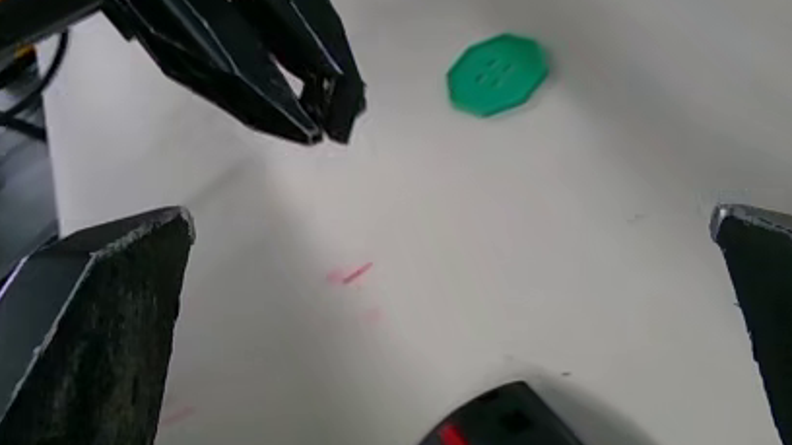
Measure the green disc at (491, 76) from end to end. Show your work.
Actual span ~ 4.6 cm
Edges: (448, 92), (547, 57)
Span in the image = sqrt((547 - 448)**2 + (92 - 57)**2) = 105 px
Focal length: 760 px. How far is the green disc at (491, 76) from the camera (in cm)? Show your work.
Distance from the camera = focal length * actual span / span in the image = 760 * 4.6 / 105 = 33.3 cm
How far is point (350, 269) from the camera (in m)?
0.310
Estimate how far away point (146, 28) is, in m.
0.165
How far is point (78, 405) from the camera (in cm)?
6.7
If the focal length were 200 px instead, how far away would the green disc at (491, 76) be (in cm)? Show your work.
Distance from the camera = focal length * actual span / span in the image = 200 * 4.6 / 105 = 8.8 cm
